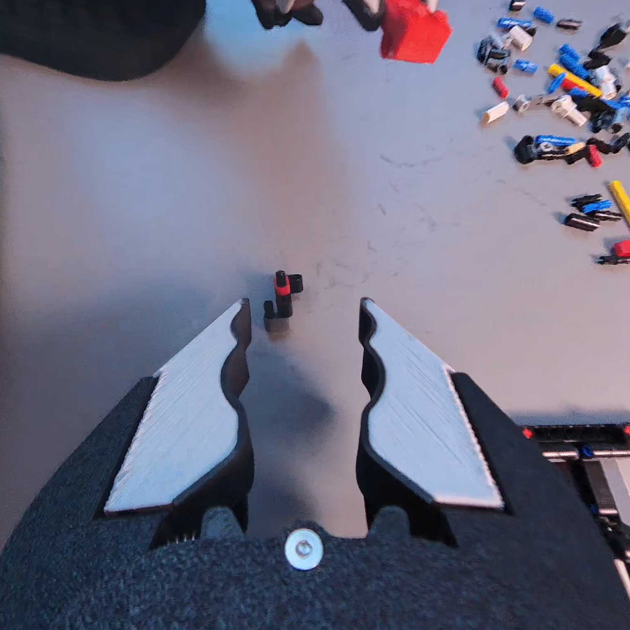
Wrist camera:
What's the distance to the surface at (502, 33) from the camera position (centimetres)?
27 cm
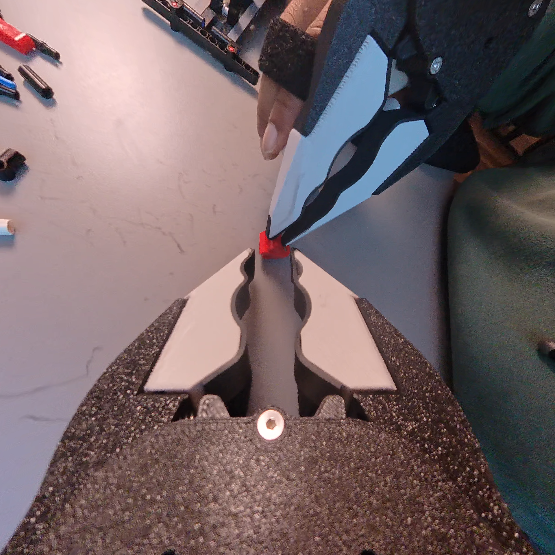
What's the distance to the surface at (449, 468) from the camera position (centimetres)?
5 cm
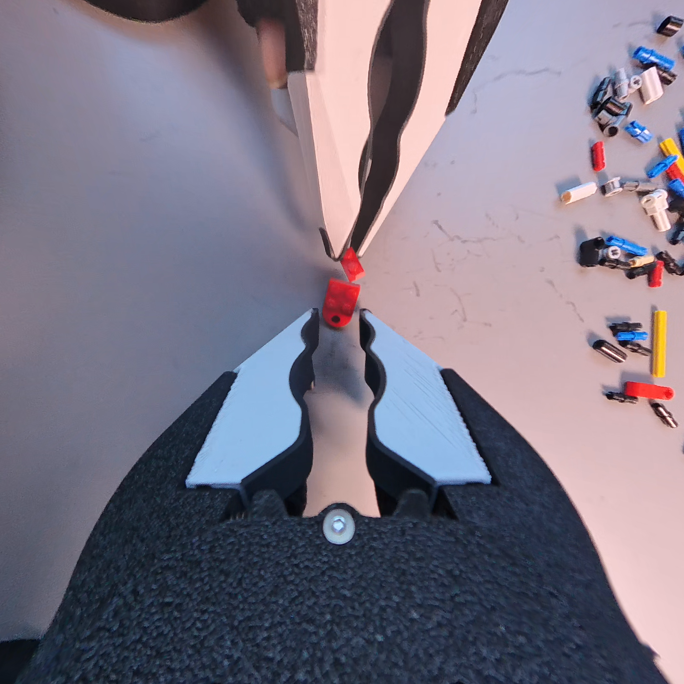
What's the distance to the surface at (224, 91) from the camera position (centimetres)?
15 cm
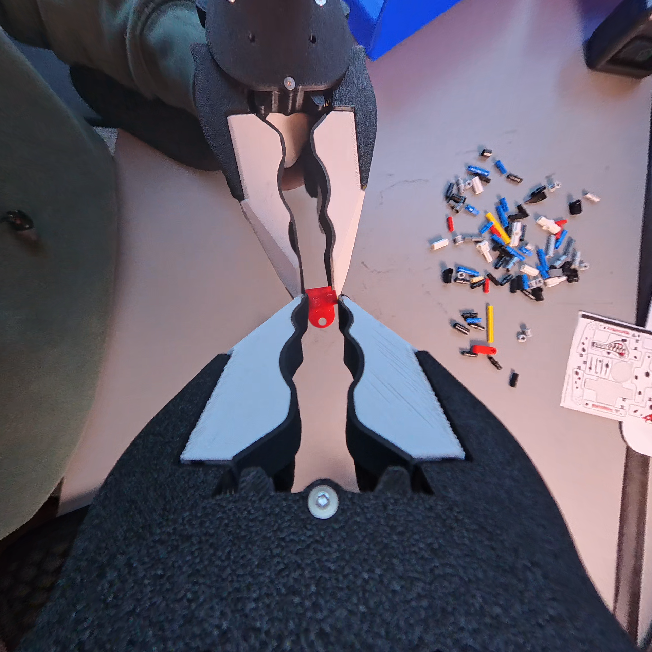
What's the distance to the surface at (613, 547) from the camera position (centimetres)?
30 cm
